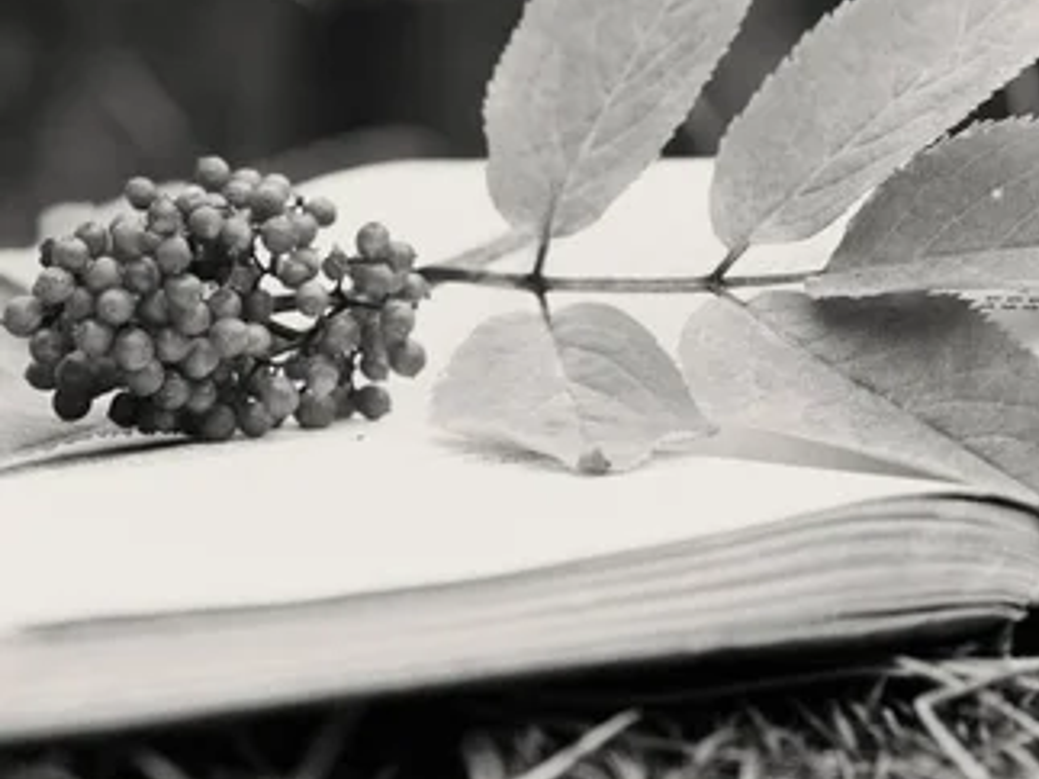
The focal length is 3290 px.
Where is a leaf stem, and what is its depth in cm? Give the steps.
Position in the image: (606, 281)
Edge pixels: (416, 272), (812, 275)
Size in the image = √((812 − 416)² + (275 − 272)²) = 396 px
True size ≈ 6.7 cm
Distance from the camera = focal length × true size ÷ size in the image = 3290 × 6.7 ÷ 396 = 55.7 cm
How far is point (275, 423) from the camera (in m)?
0.558
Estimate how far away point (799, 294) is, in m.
0.530
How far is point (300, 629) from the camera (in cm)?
44.1
